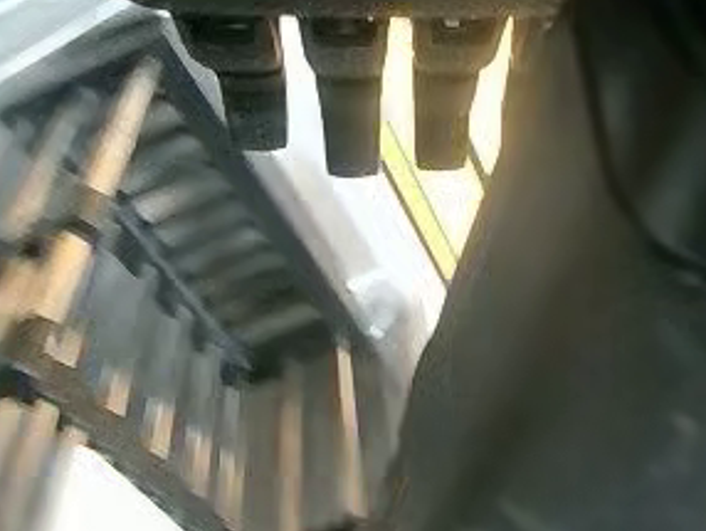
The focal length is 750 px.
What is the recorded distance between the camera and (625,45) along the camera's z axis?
0.047m

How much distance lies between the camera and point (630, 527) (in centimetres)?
6.0

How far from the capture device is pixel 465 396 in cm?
6.5

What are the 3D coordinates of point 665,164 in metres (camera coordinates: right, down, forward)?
(0.020, -0.006, 0.045)

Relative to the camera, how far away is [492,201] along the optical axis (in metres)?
0.061

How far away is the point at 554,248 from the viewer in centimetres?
5.4

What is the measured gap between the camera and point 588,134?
0.162ft

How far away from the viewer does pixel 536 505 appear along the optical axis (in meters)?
0.062

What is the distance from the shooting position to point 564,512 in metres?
0.061

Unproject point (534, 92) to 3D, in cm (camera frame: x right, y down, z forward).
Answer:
(1.4, -1.3, 5.5)

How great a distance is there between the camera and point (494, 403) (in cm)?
6.2

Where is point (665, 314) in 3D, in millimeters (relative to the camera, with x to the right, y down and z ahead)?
(21, 3, 49)
